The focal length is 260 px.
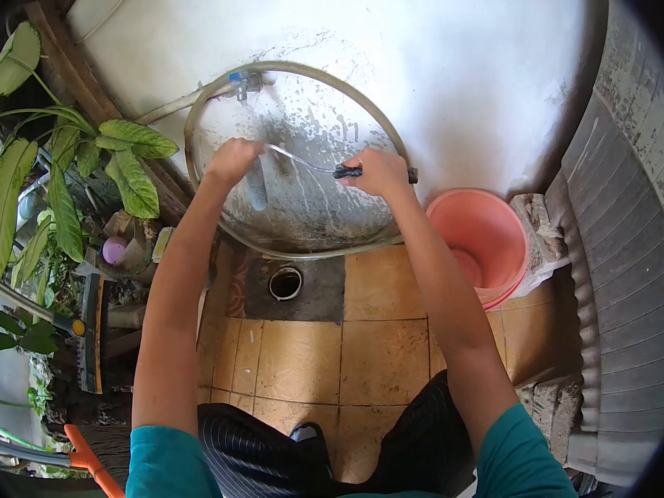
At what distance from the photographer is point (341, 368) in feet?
2.17

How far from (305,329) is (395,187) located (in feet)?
1.78

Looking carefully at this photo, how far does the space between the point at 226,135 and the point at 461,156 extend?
53.8 cm

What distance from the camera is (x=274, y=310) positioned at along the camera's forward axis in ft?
2.60

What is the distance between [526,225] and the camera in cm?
50.0

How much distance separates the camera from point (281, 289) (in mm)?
865

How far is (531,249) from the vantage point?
1.624 feet

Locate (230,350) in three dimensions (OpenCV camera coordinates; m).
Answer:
(-0.325, 0.328, 0.734)

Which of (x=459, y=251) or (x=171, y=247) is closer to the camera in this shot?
(x=171, y=247)

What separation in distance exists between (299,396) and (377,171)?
619mm

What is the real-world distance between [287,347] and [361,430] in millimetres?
334

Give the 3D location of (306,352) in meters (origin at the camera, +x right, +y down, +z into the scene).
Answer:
(-0.071, 0.301, 0.700)

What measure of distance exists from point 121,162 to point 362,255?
72.1 cm

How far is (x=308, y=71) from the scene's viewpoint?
35.0 centimetres

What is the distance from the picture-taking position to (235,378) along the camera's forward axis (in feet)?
2.24

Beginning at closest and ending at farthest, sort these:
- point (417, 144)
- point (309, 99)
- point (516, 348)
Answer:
1. point (309, 99)
2. point (417, 144)
3. point (516, 348)

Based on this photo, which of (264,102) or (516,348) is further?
(516,348)

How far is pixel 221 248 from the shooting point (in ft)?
2.71

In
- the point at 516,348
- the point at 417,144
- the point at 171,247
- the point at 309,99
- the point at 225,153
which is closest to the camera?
the point at 171,247

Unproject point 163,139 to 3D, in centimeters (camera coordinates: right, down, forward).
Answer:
(-32.3, -21.5, 38.3)

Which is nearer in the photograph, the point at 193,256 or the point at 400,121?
the point at 193,256

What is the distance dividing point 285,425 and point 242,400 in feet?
0.51

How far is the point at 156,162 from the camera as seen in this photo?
50.9 cm
